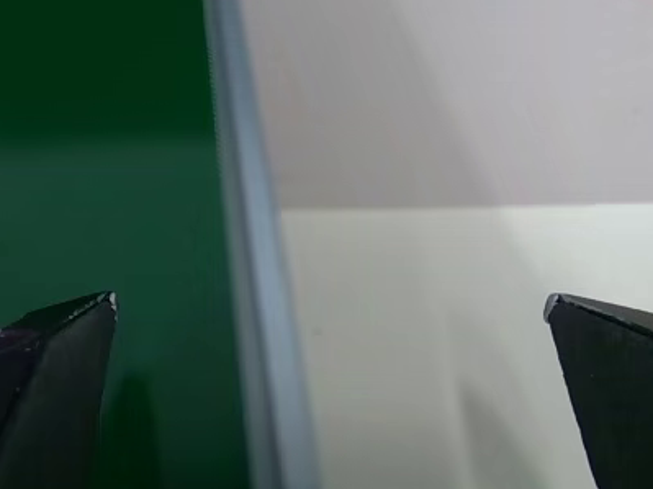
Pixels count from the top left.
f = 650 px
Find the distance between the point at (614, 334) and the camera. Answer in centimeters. Approximately 9.0 cm.
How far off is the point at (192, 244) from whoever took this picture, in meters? 0.116 m, roughly.
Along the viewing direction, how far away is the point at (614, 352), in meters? Its depth is about 0.090 m.
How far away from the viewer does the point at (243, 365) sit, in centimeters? The point at (243, 365) sits about 10.6 cm away.
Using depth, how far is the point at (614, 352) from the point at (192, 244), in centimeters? Estimated: 7.1 cm.
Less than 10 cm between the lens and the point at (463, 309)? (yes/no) No
